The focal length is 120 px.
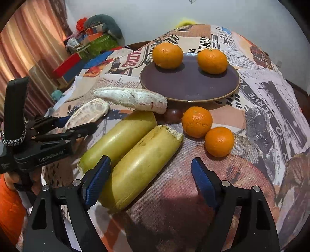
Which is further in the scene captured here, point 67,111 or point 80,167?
point 67,111

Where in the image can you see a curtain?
[28,48]

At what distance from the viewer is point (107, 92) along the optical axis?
0.114 meters

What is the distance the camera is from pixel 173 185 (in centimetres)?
11.1

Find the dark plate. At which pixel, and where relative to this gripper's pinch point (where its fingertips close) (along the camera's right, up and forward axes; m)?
[190,85], offset (0.067, 0.112, 0.064)

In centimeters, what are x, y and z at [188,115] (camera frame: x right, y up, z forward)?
(4.2, 1.5, 13.0)

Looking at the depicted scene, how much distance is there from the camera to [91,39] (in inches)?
39.76

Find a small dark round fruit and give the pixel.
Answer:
(173, 115)

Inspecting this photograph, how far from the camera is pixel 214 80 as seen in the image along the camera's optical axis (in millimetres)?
189

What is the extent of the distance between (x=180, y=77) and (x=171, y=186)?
0.638ft

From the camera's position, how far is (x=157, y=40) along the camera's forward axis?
1.599ft

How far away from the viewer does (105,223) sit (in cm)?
9.7

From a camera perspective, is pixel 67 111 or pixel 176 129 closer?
pixel 176 129

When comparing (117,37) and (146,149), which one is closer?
(146,149)

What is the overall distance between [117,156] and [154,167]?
0.044m

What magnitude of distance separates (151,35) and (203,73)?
144.7 cm

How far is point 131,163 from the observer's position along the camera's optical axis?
0.348ft

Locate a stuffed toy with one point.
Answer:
(111, 26)

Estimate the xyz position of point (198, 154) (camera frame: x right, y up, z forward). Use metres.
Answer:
(0.053, -0.029, 0.124)

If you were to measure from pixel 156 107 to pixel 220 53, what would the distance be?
176 mm

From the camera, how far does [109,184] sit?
0.095 meters
